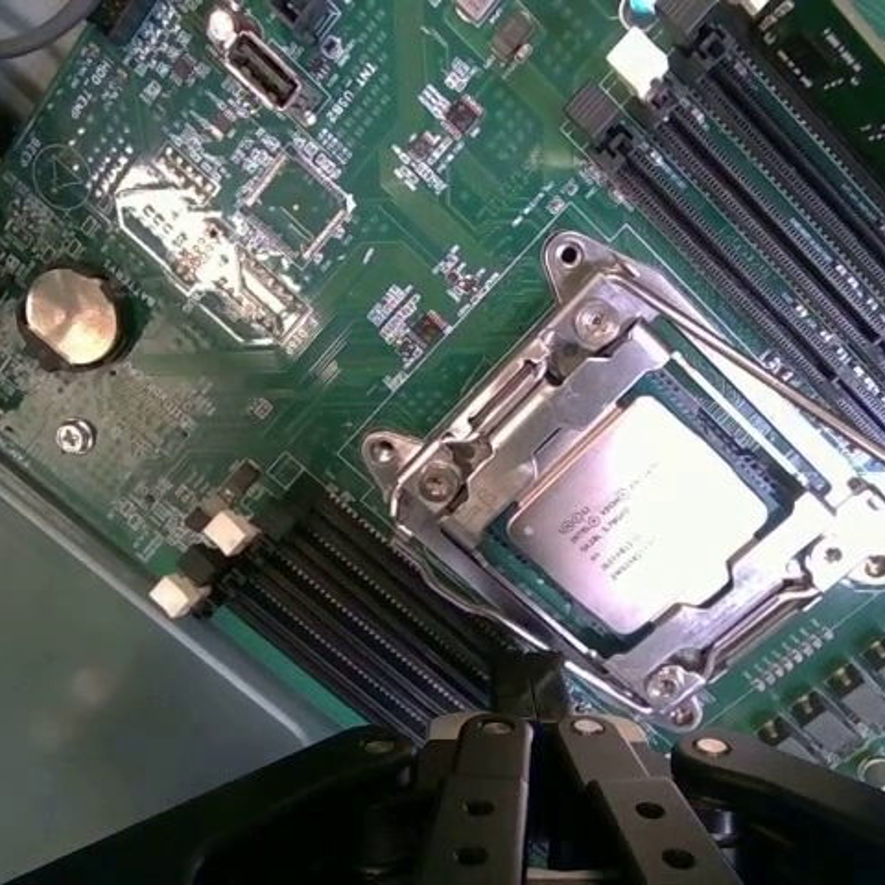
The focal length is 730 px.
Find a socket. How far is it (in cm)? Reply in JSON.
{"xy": [436, 463], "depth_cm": 15.3}
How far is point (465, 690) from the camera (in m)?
0.172
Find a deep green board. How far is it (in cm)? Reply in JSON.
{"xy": [436, 220], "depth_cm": 14.3}
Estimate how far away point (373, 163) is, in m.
0.141
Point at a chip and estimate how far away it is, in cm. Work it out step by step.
Position in the image: (664, 519)
Edges: (570, 595), (714, 451)
Span in the image = √((714 - 570)² + (595 - 451)²) = 204 px
True span ≈ 4.3 cm
Depth = focal length · true span / span in the image = 730 · 4.3 / 204 = 15.4 cm
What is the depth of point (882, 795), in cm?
8.6
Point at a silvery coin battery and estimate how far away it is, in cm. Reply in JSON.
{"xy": [74, 316], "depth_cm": 14.9}
